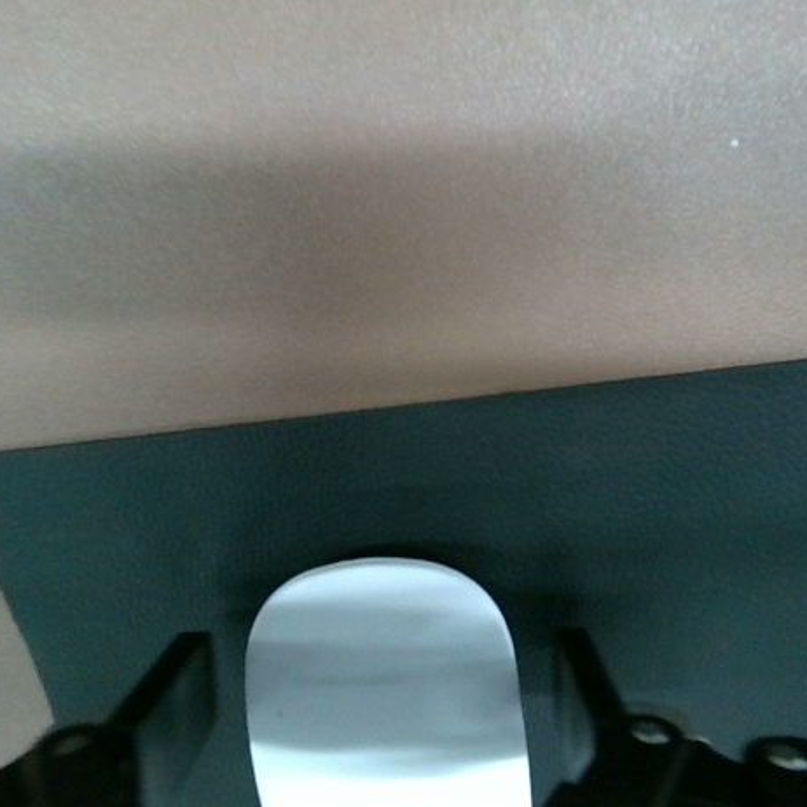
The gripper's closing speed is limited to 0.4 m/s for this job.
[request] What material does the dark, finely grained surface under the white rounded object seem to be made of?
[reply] Leather
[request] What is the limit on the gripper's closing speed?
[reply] The gripper's closing speed is limited to 0.4 m/s.
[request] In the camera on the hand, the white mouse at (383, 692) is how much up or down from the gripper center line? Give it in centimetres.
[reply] Down 0.5 centimeters
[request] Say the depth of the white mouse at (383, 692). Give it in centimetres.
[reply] About 15.4 centimeters
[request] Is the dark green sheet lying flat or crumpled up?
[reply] Lying flat
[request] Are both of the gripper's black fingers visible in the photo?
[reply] Yes, both black fingers can be seen.
